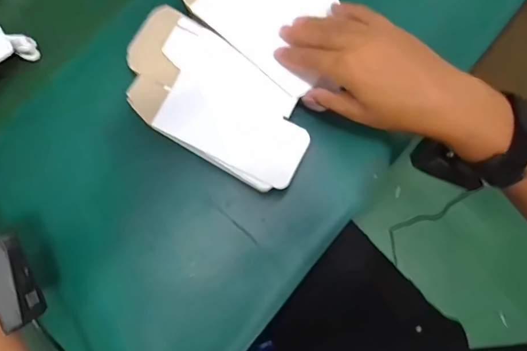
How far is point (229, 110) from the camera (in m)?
0.386
